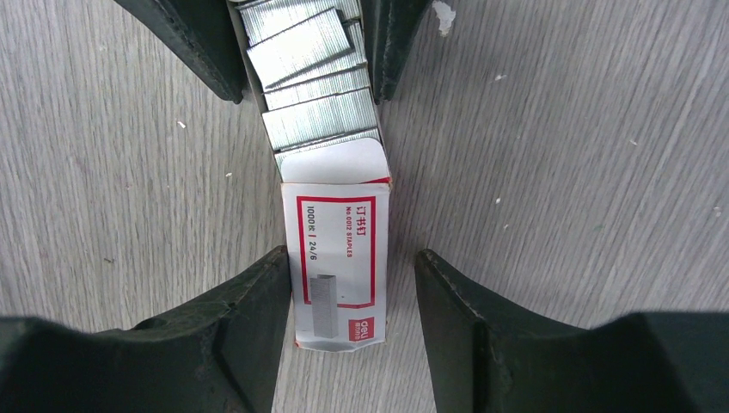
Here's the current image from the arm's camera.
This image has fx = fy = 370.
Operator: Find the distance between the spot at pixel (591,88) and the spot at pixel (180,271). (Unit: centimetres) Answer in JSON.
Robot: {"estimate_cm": 16.9}
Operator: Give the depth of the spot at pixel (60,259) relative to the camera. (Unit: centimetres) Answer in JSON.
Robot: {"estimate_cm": 15.1}
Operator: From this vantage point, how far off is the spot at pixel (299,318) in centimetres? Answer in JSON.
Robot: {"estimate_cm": 13.7}
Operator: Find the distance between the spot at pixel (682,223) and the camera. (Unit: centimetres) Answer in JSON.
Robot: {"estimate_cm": 14.3}
